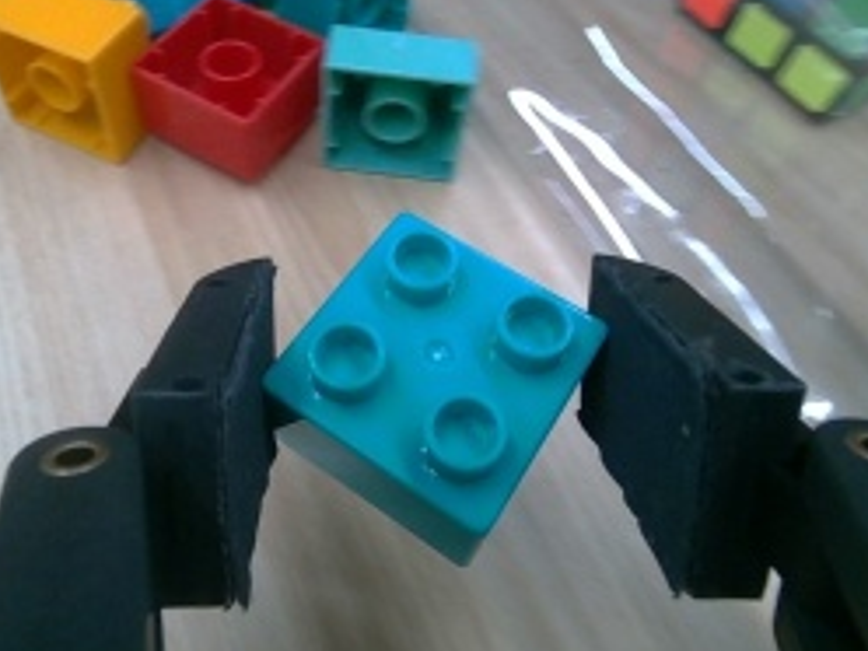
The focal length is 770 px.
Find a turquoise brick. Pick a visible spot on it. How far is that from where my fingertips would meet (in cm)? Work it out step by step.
Where the fingertips would meet: at (430, 307), depth: about 11.2 cm
Turquoise brick: at (428, 369), depth: about 8.7 cm
Ahead = object depth - fingertip depth = 8.7 - 11.2 = -2.5 cm
Right of the fingertips: about -0.2 cm
Down from the fingertips: about 0.6 cm
Straight-line distance = sqrt(ahead^2 + right^2 + down^2) = sqrt((-2.5)^2 + (-0.2)^2 + 0.6^2) = 2.6 cm
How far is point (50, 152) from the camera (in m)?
0.178
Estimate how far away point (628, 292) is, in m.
0.087
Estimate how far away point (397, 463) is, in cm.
8.1
